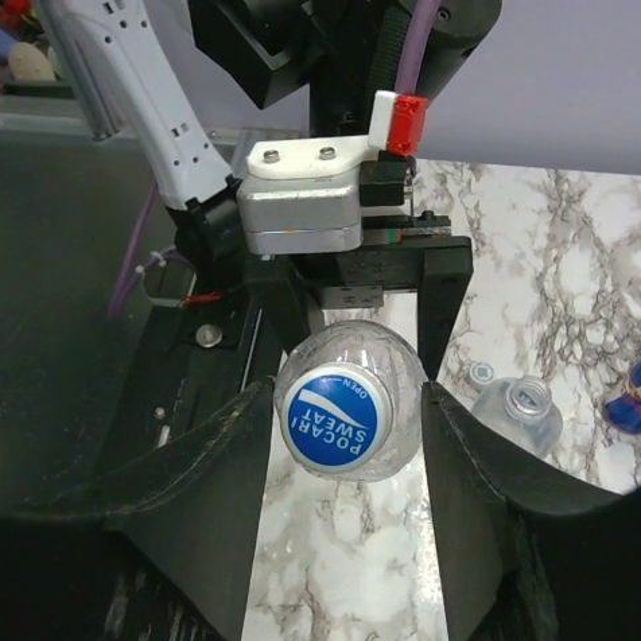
What's the distance from my viewpoint to the white bottle cap located at 338,407, in mm? Roughly is fine.
141mm
